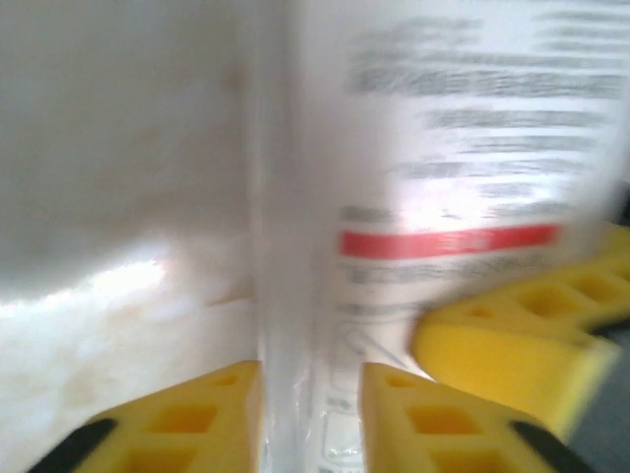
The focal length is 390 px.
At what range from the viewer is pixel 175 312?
140 millimetres

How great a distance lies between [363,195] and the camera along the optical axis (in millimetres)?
80

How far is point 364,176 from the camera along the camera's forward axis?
7.8cm

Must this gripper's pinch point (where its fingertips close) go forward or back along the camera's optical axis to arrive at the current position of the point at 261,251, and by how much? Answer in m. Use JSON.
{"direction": "forward", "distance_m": 0.058}

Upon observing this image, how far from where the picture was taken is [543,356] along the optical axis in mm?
79

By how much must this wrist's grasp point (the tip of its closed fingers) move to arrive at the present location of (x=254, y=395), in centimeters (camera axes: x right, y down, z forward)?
(-1.2, -0.1, -1.2)

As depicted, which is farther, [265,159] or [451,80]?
[265,159]

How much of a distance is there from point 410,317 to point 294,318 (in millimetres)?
78

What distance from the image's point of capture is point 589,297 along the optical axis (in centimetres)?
9.0

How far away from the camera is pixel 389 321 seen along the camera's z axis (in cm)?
9.4

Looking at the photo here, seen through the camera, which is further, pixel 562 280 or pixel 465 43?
pixel 562 280

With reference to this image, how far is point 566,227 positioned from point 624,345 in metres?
0.029

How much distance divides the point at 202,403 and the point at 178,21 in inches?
4.01

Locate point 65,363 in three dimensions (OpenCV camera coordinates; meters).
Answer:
(-0.078, 0.039, 0.123)

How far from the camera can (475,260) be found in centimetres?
9.0

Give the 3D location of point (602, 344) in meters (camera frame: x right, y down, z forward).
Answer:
(0.057, 0.020, 0.074)

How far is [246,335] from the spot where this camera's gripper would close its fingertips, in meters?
0.073

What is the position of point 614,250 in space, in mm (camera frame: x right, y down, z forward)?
(78, 3, 97)

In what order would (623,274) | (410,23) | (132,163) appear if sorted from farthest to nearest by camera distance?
(132,163) > (623,274) > (410,23)

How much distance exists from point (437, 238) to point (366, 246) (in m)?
0.016

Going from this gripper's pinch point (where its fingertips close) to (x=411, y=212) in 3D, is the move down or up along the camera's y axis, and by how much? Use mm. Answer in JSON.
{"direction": "up", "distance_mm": 40}

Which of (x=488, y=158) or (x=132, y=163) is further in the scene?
(x=132, y=163)

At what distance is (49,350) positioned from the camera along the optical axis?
0.119m

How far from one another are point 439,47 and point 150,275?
10.8 cm

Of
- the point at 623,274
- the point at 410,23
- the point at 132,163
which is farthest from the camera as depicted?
the point at 132,163

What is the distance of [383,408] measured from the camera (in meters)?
0.070

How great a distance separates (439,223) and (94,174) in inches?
3.74
